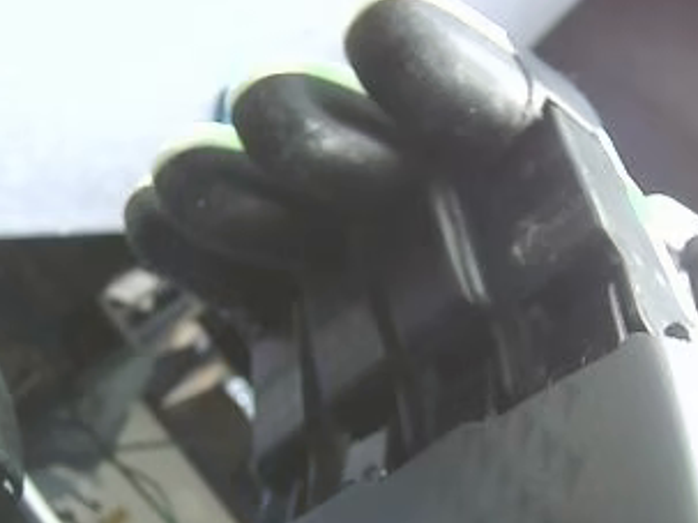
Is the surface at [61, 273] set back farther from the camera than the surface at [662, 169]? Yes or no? Yes
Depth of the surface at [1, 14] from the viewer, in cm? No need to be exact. 32 cm
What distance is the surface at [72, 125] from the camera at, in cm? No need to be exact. 41 cm
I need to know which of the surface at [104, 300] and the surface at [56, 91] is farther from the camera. The surface at [104, 300]
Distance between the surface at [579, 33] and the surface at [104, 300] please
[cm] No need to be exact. 112 cm
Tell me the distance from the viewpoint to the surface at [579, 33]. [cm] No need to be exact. 87 cm
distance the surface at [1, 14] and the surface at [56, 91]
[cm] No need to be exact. 6 cm
